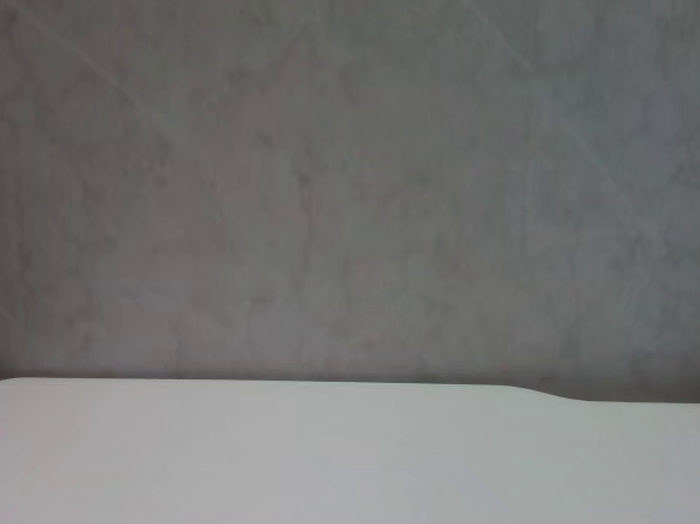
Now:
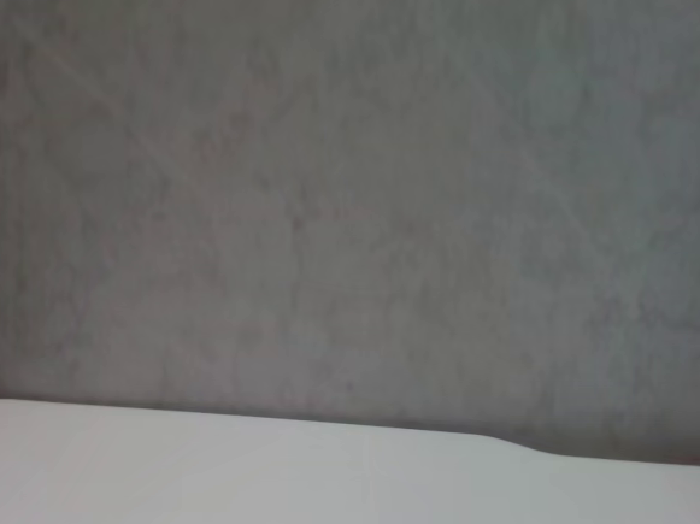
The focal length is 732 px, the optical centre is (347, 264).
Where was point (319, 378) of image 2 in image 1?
[336, 338]
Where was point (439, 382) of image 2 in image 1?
[458, 334]
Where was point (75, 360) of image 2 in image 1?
[87, 334]
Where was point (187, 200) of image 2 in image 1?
[188, 164]
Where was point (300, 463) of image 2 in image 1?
[322, 424]
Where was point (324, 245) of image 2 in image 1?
[332, 201]
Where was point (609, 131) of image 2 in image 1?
[623, 62]
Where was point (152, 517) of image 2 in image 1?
[174, 487]
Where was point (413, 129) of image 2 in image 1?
[418, 73]
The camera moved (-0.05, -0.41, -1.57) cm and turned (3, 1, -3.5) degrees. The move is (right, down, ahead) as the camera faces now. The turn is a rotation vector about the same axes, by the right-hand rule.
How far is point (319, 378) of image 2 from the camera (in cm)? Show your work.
Match in image 1: (336, 338)
Lens distortion: small
Corrected for the turn = (336, 338) rotated by (-3, -1, 3.5) degrees = (317, 376)
Shift in x = 317 - 319 = -2 px, too small to triangulate
Depth ≈ 54.2 cm
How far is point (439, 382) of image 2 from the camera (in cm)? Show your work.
Match in image 1: (458, 334)
Lens distortion: small
Corrected for the turn = (458, 334) rotated by (-3, -1, 3.5) degrees = (440, 379)
Shift in y = 379 - 382 = -3 px, too small to triangulate
Depth ≈ 53.8 cm
